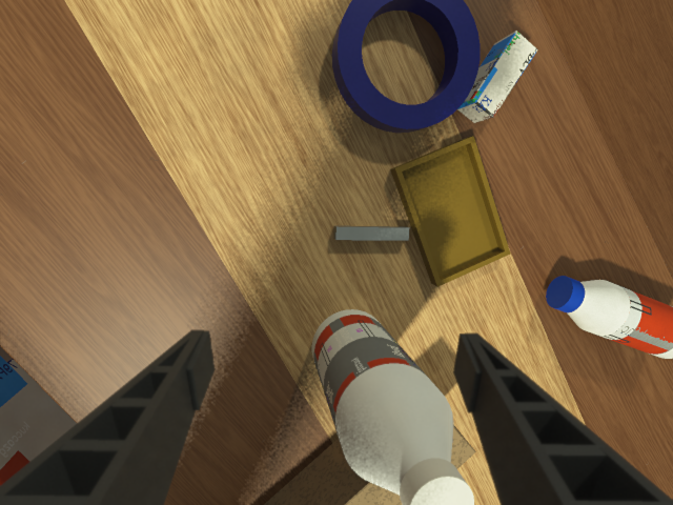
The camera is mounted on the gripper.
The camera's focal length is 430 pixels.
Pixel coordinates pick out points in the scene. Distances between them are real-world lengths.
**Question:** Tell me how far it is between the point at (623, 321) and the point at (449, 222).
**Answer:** 169 millimeters

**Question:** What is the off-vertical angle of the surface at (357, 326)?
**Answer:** 0°

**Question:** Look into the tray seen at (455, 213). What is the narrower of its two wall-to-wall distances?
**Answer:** 63 millimeters

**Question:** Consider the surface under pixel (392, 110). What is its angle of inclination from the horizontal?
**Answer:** 0°

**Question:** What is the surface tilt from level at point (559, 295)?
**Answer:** 90°

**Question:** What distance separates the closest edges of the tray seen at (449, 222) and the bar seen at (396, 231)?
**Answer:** 5 millimeters

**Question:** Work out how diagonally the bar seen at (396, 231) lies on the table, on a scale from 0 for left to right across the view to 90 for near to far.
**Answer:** 2°

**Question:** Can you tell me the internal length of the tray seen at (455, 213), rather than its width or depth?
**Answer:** 98 millimeters

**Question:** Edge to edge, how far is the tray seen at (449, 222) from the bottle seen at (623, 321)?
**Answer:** 52 millimeters

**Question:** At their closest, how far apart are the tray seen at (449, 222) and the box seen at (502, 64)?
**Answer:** 14 millimeters

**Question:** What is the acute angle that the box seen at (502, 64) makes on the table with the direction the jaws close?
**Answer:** 57°

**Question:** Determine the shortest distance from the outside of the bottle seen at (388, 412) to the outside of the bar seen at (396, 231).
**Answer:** 61 millimeters

